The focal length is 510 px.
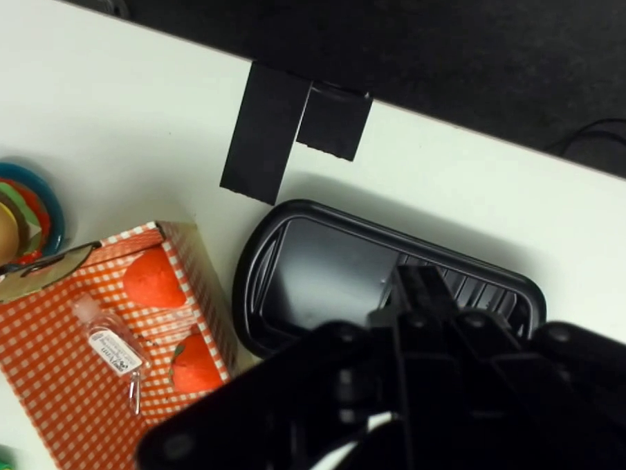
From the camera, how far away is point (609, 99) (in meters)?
1.070

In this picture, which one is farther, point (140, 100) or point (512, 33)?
point (512, 33)

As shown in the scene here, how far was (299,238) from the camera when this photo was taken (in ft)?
1.420

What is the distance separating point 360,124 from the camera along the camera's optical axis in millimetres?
400

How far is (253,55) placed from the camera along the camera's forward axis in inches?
45.86

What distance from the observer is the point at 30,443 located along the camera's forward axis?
0.559 metres

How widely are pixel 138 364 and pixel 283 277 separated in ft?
0.551

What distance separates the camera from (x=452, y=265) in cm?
39.7

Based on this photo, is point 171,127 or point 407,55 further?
point 407,55

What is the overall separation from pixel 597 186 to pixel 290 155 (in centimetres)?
24.2

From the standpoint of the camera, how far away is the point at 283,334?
467 millimetres

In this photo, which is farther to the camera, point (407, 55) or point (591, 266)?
point (407, 55)

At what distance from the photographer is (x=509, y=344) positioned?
0.116 metres

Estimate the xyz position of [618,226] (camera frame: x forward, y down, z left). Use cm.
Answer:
(39.7, -0.7, -24.1)

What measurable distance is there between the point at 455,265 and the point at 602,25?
91.6 cm

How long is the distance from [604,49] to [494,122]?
25.5 centimetres

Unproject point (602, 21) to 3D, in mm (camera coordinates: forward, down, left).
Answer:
(1028, -436, -591)
